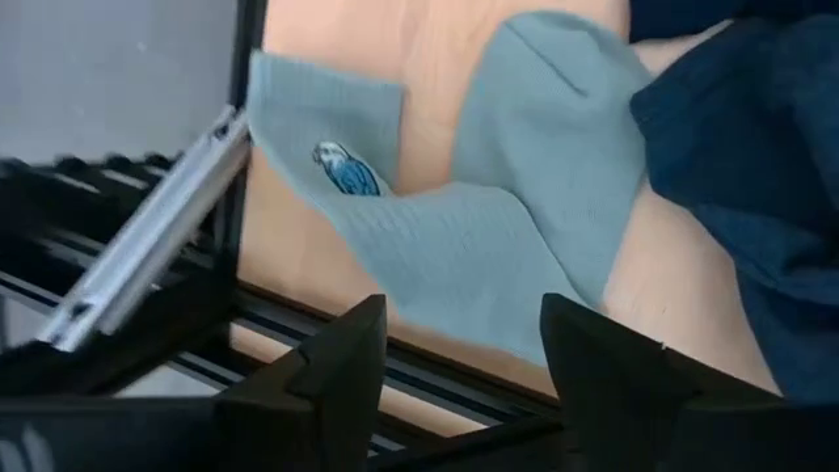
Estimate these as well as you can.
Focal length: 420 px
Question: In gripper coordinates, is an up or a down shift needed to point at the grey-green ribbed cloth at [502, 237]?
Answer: down

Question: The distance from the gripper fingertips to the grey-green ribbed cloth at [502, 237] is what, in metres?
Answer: 0.134

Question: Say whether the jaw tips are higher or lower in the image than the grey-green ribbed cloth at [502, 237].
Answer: lower

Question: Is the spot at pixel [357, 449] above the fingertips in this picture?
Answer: no

